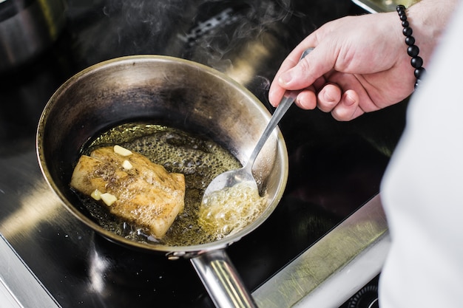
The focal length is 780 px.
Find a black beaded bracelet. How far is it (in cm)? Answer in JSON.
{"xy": [411, 46], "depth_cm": 70.7}
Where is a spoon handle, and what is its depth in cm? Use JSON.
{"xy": [274, 119], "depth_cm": 68.2}
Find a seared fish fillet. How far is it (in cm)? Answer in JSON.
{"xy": [132, 187], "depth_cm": 67.1}
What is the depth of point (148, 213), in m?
0.657
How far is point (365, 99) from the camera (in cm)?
77.1
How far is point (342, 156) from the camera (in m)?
0.774
